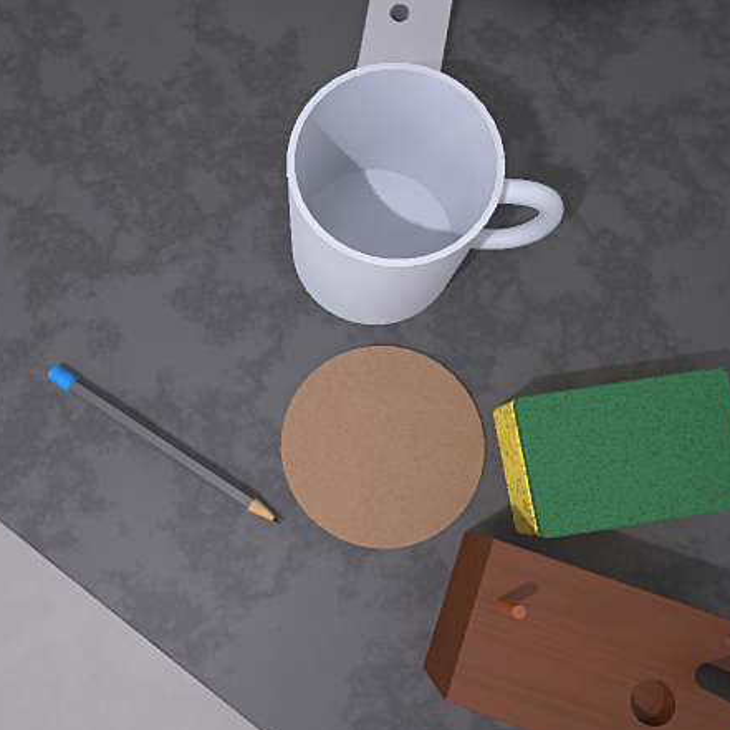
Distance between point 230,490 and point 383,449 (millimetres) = 80
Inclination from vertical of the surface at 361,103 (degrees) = 0
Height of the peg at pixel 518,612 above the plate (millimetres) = 20
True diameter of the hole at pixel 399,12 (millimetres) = 11
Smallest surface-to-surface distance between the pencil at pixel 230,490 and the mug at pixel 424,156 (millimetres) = 103
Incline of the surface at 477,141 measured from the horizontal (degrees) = 90
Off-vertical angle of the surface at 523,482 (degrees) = 1
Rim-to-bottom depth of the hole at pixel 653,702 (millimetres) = 8
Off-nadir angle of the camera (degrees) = 14
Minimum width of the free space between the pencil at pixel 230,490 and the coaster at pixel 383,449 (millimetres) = 13
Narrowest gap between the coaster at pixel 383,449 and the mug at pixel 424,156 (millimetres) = 13
